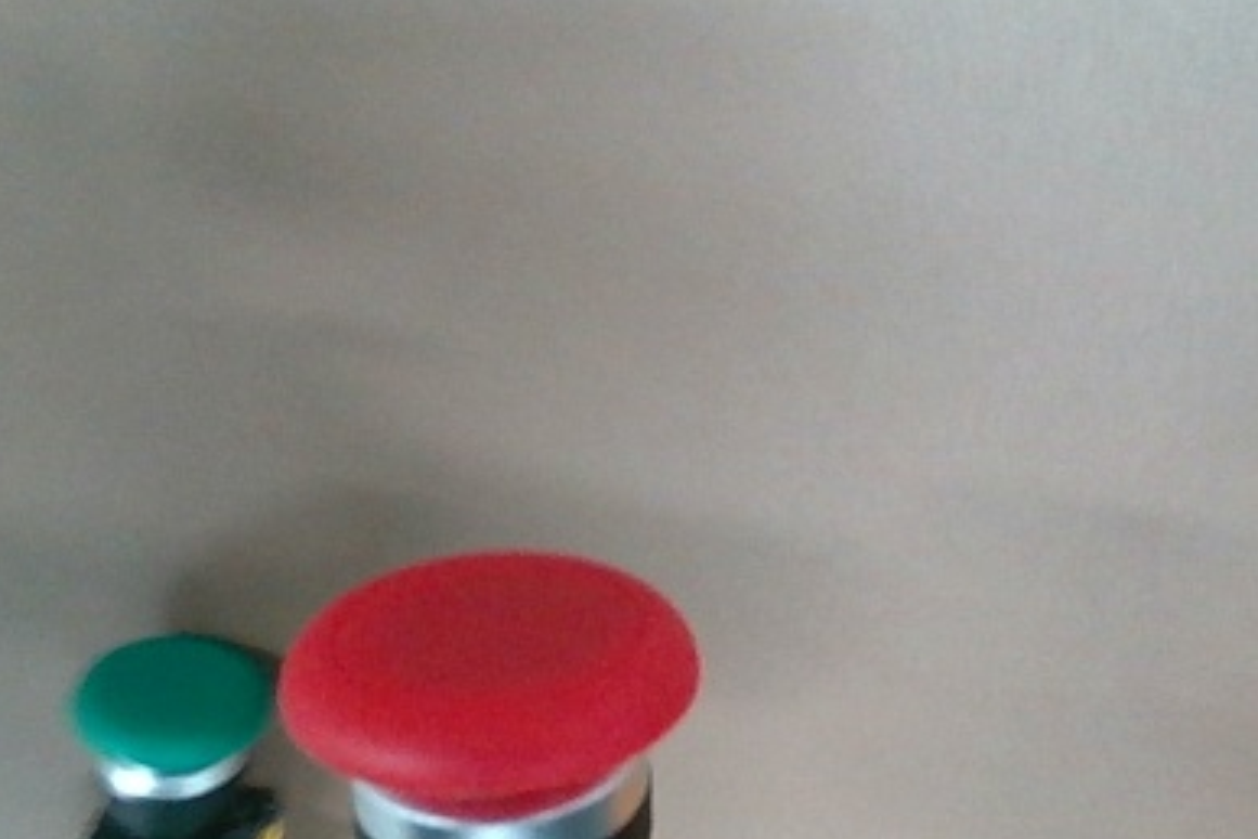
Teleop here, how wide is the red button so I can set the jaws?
3.9 centimeters.
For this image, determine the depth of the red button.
11.5 centimeters.
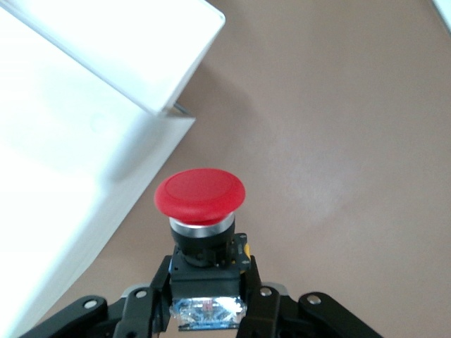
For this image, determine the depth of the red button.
11.4 centimeters.
